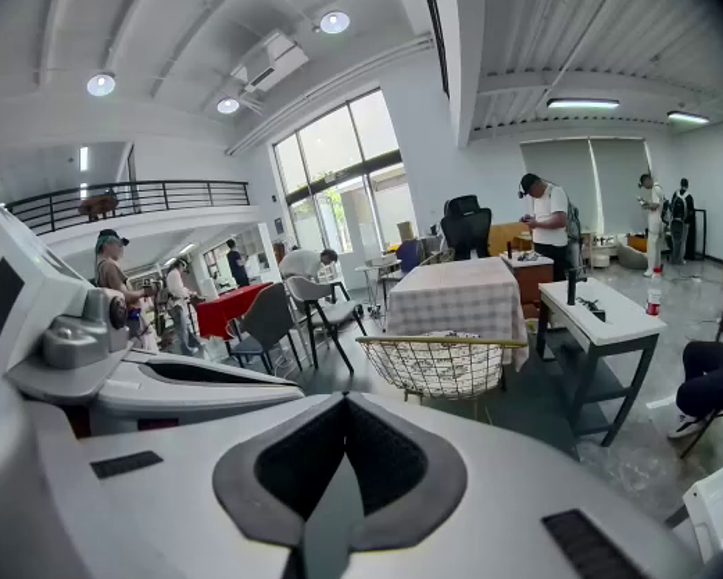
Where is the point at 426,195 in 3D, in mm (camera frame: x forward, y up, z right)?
(4206, 2016, 1417)

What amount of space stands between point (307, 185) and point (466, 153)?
13.116 ft

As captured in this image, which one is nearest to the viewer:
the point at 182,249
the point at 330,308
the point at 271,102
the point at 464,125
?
the point at 330,308

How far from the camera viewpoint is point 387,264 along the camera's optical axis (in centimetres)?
206.9

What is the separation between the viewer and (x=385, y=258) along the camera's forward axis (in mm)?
2064

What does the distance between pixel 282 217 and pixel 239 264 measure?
2.072m

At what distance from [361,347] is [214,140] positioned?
691.3 centimetres

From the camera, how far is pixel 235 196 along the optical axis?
5.286 m

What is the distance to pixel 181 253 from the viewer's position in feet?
17.414

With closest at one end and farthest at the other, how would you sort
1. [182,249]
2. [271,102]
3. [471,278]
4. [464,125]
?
1. [471,278]
2. [464,125]
3. [271,102]
4. [182,249]

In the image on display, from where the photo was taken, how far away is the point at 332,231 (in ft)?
17.900

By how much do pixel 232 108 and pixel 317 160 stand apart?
2567 millimetres

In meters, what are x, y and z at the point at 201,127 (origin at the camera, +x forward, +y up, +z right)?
(4.041, 4.629, -4.413)

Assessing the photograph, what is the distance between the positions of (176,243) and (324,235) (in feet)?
14.197

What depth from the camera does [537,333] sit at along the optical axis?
1.252 meters

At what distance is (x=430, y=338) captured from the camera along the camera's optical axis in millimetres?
435

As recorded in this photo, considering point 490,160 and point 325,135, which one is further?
point 325,135

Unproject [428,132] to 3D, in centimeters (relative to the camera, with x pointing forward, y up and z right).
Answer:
(376.5, 331.2, 146.0)

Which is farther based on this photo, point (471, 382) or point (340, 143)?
point (340, 143)

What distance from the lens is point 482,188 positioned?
12.402ft

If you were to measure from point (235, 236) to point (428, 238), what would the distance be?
4.516m

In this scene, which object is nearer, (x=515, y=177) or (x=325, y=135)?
(x=515, y=177)

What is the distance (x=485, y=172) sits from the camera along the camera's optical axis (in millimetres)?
3670
